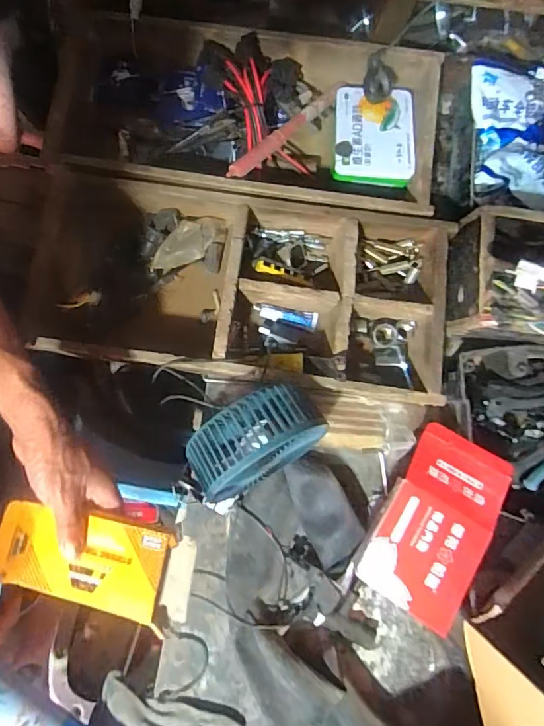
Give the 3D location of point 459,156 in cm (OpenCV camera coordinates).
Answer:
(28.6, -33.3, 74.1)

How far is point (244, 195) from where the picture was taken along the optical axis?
62.3 cm

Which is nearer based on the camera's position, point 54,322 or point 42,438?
point 42,438

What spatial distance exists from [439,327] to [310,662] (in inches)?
17.69

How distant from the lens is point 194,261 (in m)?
0.692

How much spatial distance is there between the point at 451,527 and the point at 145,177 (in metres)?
0.570

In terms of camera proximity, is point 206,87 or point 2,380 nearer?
point 2,380

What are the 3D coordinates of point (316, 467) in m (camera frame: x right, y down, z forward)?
(0.054, 0.124, 0.687)

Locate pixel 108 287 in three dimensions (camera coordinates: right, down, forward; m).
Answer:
(-0.241, -0.120, 0.681)

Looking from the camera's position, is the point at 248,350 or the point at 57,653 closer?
the point at 248,350

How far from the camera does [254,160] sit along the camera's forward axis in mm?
635

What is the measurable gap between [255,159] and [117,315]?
0.295 meters

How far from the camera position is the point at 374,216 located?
0.647 metres

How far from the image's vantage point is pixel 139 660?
2.903 feet

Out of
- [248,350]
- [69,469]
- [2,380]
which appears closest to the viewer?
[2,380]

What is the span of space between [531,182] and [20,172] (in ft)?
2.701

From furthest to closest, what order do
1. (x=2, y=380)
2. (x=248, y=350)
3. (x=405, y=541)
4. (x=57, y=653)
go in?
(x=57, y=653) → (x=248, y=350) → (x=405, y=541) → (x=2, y=380)

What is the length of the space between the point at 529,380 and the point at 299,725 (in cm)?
51.8

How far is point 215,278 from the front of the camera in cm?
70.5

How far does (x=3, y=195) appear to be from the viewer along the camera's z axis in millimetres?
790

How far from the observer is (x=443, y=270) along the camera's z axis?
643 mm

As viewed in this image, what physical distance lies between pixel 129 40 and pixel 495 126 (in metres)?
0.547

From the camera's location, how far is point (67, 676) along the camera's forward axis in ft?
2.879
